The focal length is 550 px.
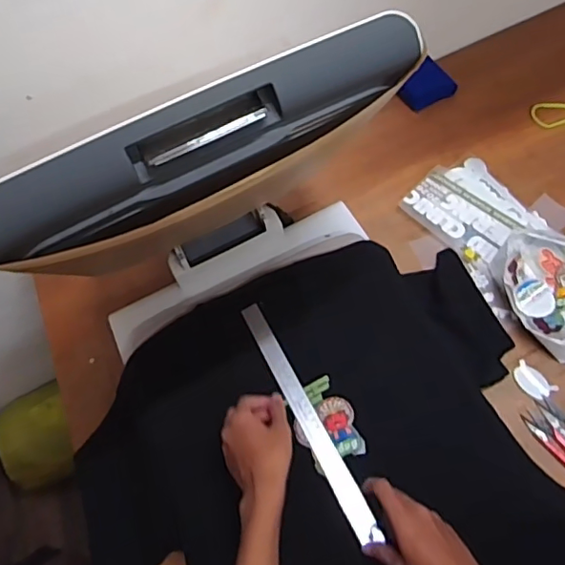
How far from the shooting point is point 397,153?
39.91 inches

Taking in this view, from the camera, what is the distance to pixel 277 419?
69.5 cm

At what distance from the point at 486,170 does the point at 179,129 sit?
2.323 ft

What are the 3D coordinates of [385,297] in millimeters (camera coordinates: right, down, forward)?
(143, 13, 779)

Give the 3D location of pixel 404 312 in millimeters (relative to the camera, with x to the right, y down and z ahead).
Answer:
(166, 33, 768)

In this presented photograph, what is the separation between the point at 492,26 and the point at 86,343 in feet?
3.463

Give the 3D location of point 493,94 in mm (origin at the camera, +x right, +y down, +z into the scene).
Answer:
(439, -393, 1082)

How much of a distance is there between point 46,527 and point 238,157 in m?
1.388

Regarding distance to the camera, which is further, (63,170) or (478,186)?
(478,186)

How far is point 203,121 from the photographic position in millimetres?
450

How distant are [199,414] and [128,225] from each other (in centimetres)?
41.2

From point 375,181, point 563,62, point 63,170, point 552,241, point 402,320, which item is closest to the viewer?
point 63,170

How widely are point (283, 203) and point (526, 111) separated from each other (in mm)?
530

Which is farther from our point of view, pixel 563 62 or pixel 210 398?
pixel 563 62

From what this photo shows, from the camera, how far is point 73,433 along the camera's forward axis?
907mm

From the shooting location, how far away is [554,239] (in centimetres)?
89.2

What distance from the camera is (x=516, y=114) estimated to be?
1.055 metres

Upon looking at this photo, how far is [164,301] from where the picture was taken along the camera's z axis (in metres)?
0.868

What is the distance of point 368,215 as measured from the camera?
0.961 m

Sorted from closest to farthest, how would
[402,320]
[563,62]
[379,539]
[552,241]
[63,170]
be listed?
[63,170]
[379,539]
[402,320]
[552,241]
[563,62]

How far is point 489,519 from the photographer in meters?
0.682

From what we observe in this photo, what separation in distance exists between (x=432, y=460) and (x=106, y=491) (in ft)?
1.479

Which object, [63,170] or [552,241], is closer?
[63,170]
